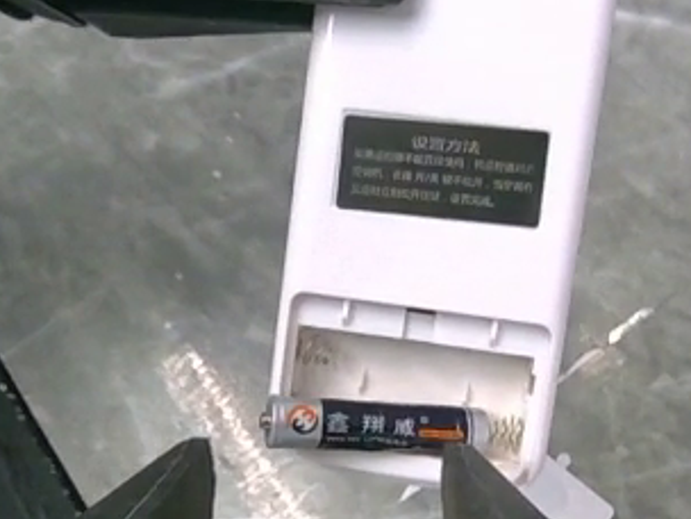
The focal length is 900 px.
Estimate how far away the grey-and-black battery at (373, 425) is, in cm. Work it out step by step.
True size ≈ 4.3 cm
Opposite edges: (260, 421), (491, 431)
Size in pixels = √((491 - 260)² + (431 - 421)²) = 231 px
Distance from the camera = focal length · true size / size in pixels = 900 · 4.3 / 231 = 16.8 cm
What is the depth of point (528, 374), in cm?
17.1
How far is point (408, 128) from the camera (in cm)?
16.1
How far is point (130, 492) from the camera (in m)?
0.12
